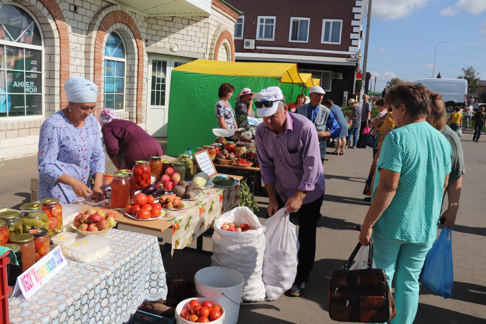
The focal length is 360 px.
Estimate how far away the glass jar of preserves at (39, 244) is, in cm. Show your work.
Endpoints: (32, 228), (40, 258)
Real span ≈ 16.5 cm
Span in pixels = sqrt((40 - 32)^2 + (258 - 228)^2) = 31 px
Depth = focal length * real span / span in pixels = 360 * 16.5 / 31 = 191.6 cm
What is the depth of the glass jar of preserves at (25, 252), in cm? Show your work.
Endpoints: (15, 234), (29, 267)
Real span ≈ 17.8 cm
Span in pixels = sqrt((29 - 15)^2 + (267 - 234)^2) = 36 px
Depth = focal length * real span / span in pixels = 360 * 17.8 / 36 = 178.0 cm
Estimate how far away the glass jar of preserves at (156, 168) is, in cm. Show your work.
Endpoints: (157, 156), (157, 180)
Real span ≈ 24.9 cm
Span in pixels = 180 - 156 = 24 px
Depth = focal length * real span / span in pixels = 360 * 24.9 / 24 = 373.5 cm
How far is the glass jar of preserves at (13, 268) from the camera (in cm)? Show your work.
Endpoints: (8, 243), (14, 284)
Real span ≈ 20.1 cm
Span in pixels = sqrt((14 - 8)^2 + (284 - 243)^2) = 41 px
Depth = focal length * real span / span in pixels = 360 * 20.1 / 41 = 176.5 cm
